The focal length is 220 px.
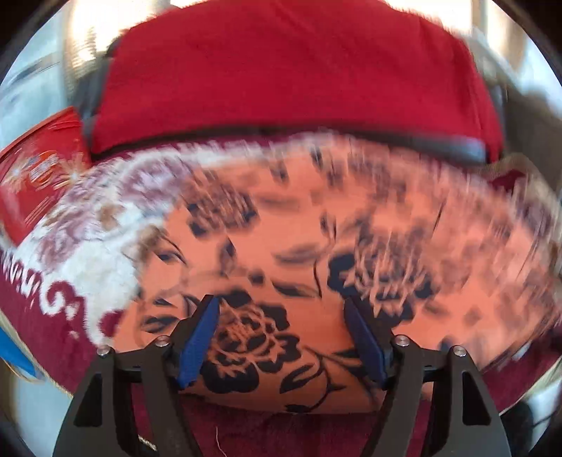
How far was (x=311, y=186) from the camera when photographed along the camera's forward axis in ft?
0.631

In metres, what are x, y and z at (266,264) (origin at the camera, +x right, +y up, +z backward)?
(-0.009, -0.015, -0.144)

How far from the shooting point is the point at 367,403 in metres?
0.082

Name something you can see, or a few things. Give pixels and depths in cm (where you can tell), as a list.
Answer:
- red tin box (38,168)
- plush flowered blanket (88,246)
- red cushion cover (287,70): 33.5 cm

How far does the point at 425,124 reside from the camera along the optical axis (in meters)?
0.340

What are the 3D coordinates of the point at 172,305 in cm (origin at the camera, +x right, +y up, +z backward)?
(-7.2, -4.2, -12.9)

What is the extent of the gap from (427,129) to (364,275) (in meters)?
0.433

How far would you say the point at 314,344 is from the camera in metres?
0.106

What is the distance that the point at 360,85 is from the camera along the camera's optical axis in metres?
0.332

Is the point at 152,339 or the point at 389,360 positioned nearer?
the point at 389,360

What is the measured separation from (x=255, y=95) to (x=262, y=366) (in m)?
0.440

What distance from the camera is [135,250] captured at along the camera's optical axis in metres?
0.183

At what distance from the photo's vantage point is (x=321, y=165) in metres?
0.210

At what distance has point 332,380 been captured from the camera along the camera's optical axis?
0.092 m

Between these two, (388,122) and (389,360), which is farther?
(388,122)

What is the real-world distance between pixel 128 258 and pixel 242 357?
15.4 centimetres

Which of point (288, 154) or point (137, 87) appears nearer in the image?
point (288, 154)

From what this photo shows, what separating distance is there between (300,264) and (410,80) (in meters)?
0.494
